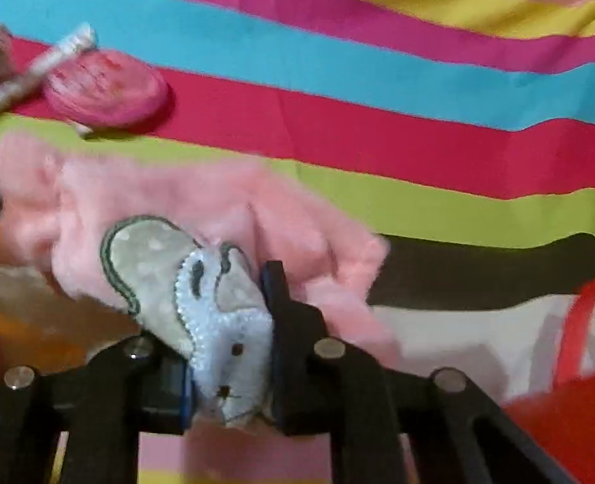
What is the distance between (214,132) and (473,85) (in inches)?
9.07

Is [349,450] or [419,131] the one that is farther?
[419,131]

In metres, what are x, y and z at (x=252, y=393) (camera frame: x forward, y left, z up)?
(0.084, 0.009, -0.034)

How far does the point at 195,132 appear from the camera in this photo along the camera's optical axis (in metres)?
0.225

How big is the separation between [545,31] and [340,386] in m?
0.406

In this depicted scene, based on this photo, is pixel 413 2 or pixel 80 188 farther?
pixel 413 2

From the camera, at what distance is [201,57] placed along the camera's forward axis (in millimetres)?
257

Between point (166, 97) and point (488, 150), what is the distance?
0.244m

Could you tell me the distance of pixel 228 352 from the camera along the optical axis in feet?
0.271

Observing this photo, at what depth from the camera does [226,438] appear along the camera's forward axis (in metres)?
0.145

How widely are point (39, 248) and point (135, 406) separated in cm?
5.2

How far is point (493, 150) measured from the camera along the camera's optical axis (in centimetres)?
28.5

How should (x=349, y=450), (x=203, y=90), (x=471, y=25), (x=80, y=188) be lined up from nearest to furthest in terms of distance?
(x=349, y=450) < (x=80, y=188) < (x=203, y=90) < (x=471, y=25)

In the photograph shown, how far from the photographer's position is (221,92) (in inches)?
9.85

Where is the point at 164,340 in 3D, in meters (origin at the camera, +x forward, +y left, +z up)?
(0.082, 0.028, -0.022)

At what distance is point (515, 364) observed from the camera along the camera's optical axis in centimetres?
19.4

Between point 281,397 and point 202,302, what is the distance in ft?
0.087

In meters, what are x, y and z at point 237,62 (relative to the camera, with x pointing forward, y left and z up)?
(0.265, 0.042, 0.129)

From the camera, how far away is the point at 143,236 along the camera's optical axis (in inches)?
3.45

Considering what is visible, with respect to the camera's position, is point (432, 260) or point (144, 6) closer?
point (432, 260)

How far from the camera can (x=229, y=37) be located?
0.879ft

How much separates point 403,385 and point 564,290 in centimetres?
22.6

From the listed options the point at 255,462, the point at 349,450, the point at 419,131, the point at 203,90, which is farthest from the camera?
the point at 419,131
